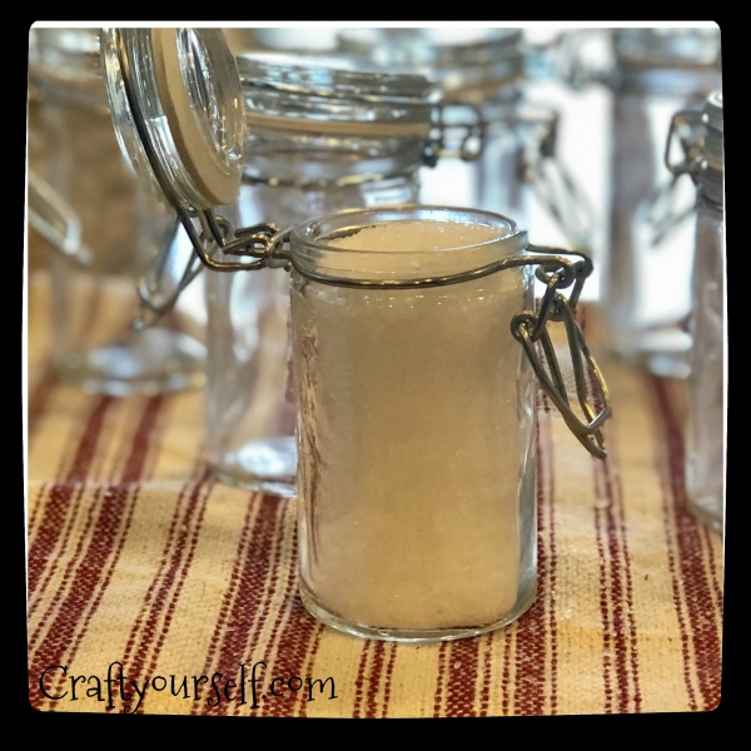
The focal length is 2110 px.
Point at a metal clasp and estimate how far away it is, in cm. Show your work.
Pixel: (576, 348)
Edges: (541, 248), (591, 453)
Size in the image = √((591 - 541)² + (453 - 248)²) = 211 px
Actual size ≈ 4.2 cm
Distance = focal length · actual size / size in the image = 2110 · 4.2 / 211 = 42.0 cm
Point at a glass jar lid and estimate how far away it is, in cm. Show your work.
Pixel: (336, 94)
Edges: (240, 79), (433, 107)
Size in the image = √((433 - 240)² + (107 - 79)²) = 195 px
Actual size ≈ 4.3 cm
Distance = focal length · actual size / size in the image = 2110 · 4.3 / 195 = 46.5 cm
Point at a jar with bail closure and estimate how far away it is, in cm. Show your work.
Pixel: (391, 369)
Edges: (195, 29), (521, 610)
Size in the image = √((521 - 195)² + (610 - 29)²) = 666 px
Actual size ≈ 13.2 cm
Distance = focal length · actual size / size in the image = 2110 · 13.2 / 666 = 41.8 cm
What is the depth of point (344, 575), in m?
0.426
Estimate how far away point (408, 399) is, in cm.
41.1
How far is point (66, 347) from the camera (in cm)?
60.7
